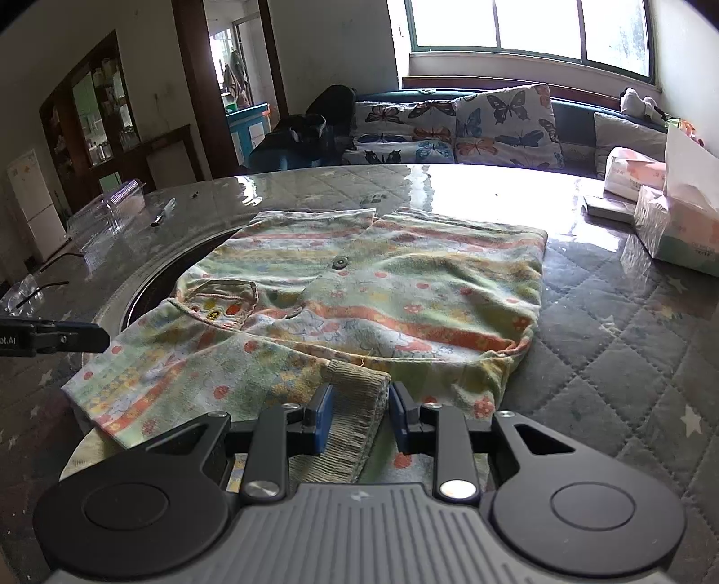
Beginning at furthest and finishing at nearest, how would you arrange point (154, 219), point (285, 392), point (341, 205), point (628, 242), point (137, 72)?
point (137, 72) > point (154, 219) > point (341, 205) > point (628, 242) > point (285, 392)

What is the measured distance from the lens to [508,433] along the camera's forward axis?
0.07m

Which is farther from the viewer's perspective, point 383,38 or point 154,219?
point 383,38

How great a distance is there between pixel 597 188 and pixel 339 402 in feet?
1.62

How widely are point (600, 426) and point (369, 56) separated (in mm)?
2151

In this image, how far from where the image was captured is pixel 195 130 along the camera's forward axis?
2.20 meters

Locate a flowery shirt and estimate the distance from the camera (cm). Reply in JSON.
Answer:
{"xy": [359, 287], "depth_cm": 25.1}

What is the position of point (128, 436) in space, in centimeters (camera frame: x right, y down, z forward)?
(-12.8, 6.9, 14.3)

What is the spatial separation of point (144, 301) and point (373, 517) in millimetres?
348

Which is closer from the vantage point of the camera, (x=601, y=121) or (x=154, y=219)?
(x=154, y=219)

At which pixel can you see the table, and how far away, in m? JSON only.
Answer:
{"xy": [606, 341], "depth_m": 0.180}

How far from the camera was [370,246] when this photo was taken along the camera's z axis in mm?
300

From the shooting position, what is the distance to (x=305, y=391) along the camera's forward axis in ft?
0.53

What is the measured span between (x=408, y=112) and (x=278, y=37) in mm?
1074

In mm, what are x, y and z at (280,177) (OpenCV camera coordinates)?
(-141, -239, 548)

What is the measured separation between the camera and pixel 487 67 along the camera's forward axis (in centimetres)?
181.8

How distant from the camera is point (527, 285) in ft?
0.72

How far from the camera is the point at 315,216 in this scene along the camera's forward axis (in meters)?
0.38

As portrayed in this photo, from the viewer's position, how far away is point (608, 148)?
1.27 meters
